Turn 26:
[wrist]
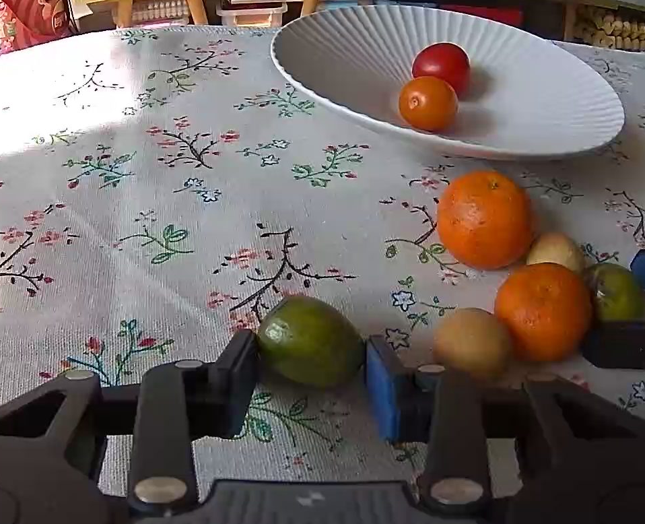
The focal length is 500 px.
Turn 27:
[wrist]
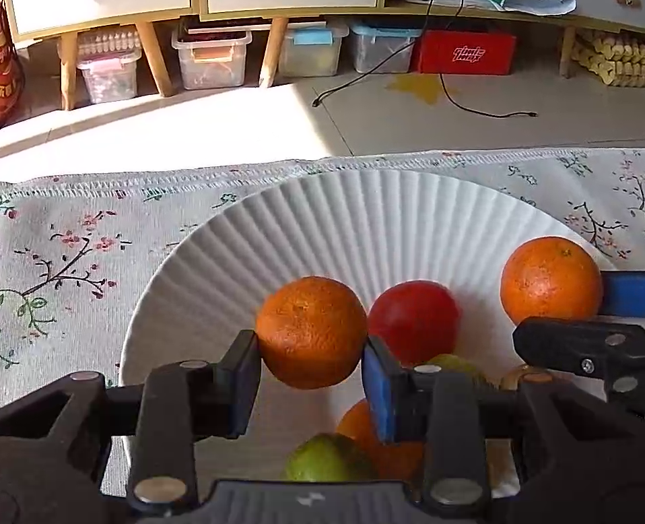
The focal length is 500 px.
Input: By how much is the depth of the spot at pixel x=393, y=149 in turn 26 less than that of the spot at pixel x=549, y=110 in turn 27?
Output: 87.4 cm
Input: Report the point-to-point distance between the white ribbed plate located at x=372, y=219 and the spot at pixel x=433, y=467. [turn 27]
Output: Approx. 17.2 cm
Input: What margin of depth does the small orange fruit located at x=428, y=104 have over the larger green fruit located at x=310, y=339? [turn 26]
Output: Approx. 11.0 cm
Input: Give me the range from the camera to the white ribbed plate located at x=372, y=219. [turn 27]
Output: Approx. 23.3 cm
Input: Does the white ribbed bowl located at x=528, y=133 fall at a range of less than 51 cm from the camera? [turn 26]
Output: Yes
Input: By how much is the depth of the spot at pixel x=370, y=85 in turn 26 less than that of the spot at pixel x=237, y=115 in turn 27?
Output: 69.5 cm
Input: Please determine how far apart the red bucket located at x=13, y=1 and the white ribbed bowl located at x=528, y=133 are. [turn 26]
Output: Approx. 112.8 cm
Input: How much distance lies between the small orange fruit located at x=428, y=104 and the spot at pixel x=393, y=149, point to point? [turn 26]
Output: Approx. 3.2 cm
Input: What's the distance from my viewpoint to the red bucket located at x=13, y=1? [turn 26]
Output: Approx. 85.8 cm
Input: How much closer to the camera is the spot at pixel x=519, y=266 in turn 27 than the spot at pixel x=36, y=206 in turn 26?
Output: 3.5 cm
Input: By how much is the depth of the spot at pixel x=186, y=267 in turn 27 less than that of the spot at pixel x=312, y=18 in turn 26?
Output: 11.7 cm
